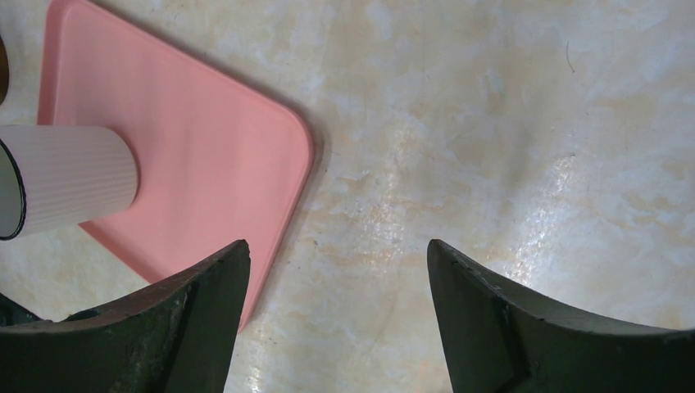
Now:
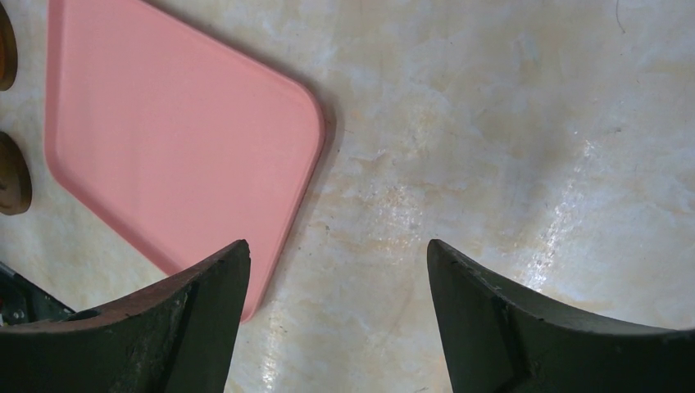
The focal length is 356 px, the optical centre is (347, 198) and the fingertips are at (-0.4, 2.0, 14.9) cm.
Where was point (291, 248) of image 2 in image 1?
[281, 262]
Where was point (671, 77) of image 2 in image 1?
[614, 110]
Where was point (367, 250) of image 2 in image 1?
[353, 263]
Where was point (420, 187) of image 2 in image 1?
[401, 205]
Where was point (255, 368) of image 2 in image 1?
[244, 380]
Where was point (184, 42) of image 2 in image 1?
[179, 68]
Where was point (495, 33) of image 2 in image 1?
[466, 68]
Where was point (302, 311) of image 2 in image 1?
[291, 323]
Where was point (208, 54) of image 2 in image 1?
[202, 80]
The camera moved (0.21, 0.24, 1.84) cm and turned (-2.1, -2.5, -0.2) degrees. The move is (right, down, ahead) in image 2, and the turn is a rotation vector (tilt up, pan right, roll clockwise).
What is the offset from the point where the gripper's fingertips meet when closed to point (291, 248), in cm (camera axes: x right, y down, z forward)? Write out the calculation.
Match in image 1: (281, 262)
Lens distortion: small
Corrected for the turn = (281, 262) rotated by (2.1, 2.5, 0.2) degrees = (297, 248)
Shift in x = 297 - 291 = 6 px, too small to triangulate
Depth by eye: about 28.2 cm
Right of the camera = (x - centre x) * depth / focal length = (291 - 347) * 28.2 / 356 = -4.4 cm
Down from the camera = (y - centre y) * depth / focal length = (248 - 198) * 28.2 / 356 = 4.0 cm
Offset = (right, down, depth) - fingertips = (-4.4, 4.0, 28.2) - (-0.4, 2.0, 14.9) = (-4.0, 2.0, 13.3) cm
Between the fingers? no
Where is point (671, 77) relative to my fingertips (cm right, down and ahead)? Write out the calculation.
Match in image 1: (614, 110)
Lens distortion: small
Corrected for the turn = (614, 110) rotated by (2.1, 2.5, 0.2) degrees = (642, 94)
Shift in x = 642 - 671 = -29 px
Pixels from centre = 642 - 347 = 295 px
Depth = (focal length * move right - pixels from centre * move ahead) / shift = (356 * 0.21 - 295 * 1.84) / (-29) = (74.76 - 542.8) / (-29) = -468.04 / (-29) = 16.1 cm
Right of the camera: about 14.9 cm
Down from the camera: about -5.6 cm
Offset = (right, down, depth) - fingertips = (14.9, -5.6, 16.1) - (-0.4, 2.0, 14.9) = (15.3, -7.6, 1.2) cm
Between the fingers? no
